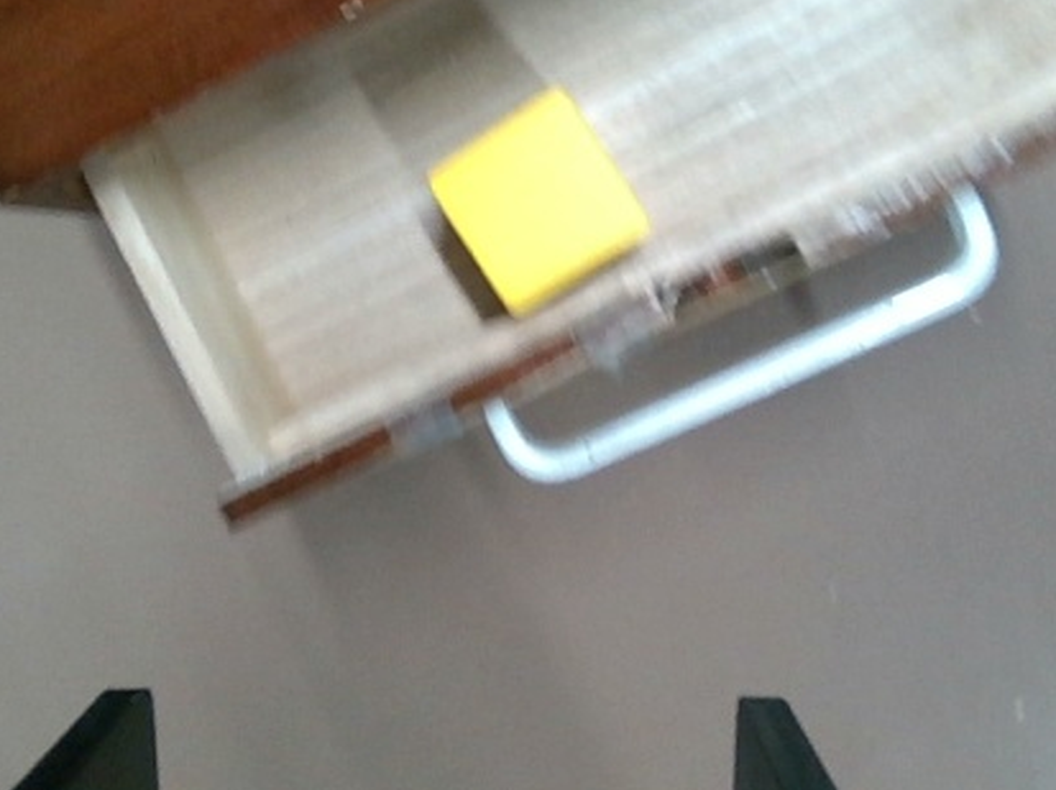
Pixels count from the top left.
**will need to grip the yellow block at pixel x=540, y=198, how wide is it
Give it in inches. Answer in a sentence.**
The physical width of the yellow block at pixel x=540, y=198 comes out to 1.9 in.

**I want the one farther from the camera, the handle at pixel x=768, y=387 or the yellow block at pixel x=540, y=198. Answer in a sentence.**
Looking at the handle at pixel x=768, y=387 and the yellow block at pixel x=540, y=198, the one further back is the handle.

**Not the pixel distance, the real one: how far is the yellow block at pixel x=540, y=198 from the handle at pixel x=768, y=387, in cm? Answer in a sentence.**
The vector from the yellow block at pixel x=540, y=198 to the handle at pixel x=768, y=387 has a length of 20.8 cm.

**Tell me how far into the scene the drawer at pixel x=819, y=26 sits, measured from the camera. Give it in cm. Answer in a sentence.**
The camera sees the drawer at pixel x=819, y=26 at a depth of 32.3 cm.

